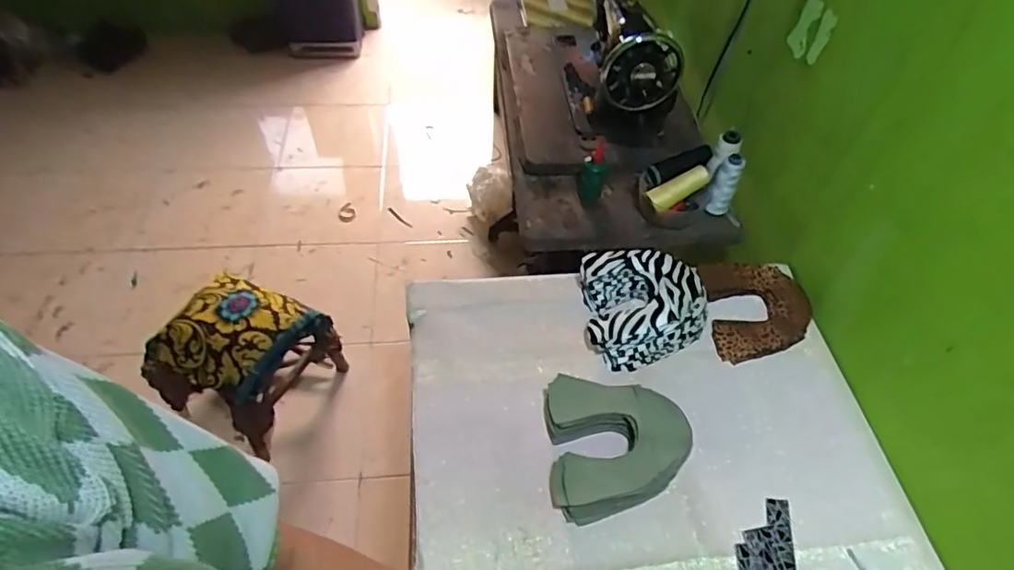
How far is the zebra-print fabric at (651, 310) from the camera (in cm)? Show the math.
Edge pixels: (583, 302), (708, 302)
Physical size ≈ 18.5 cm
Apparent size = 708 - 583 = 125 px
Focal length ≈ 570 px
Distance from the camera = focal length * physical size / apparent size = 570 * 18.5 / 125 = 84.4 cm
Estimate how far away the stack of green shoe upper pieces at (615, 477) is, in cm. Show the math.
Edge pixels: (582, 378), (582, 525)
Physical size ≈ 18.3 cm
Apparent size = 525 - 378 = 147 px
Distance from the camera = focal length * physical size / apparent size = 570 * 18.3 / 147 = 71.0 cm
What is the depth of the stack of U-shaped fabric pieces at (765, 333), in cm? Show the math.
Edge pixels: (710, 301), (810, 301)
Physical size ≈ 15.2 cm
Apparent size = 810 - 710 = 100 px
Distance from the camera = focal length * physical size / apparent size = 570 * 15.2 / 100 = 86.6 cm
